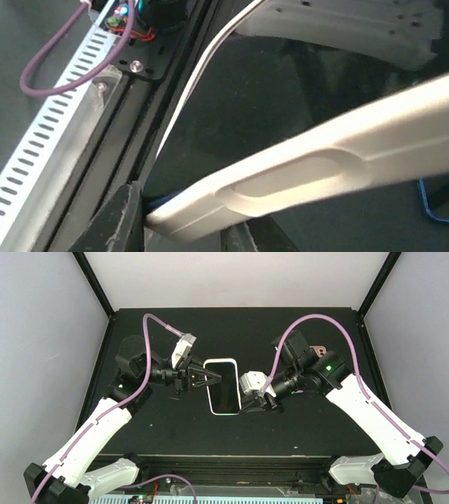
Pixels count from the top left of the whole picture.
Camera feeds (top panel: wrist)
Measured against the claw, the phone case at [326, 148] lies right.
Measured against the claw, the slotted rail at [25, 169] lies left.
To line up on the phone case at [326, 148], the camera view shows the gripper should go up.
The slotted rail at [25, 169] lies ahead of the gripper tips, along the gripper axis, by 0.257 meters.
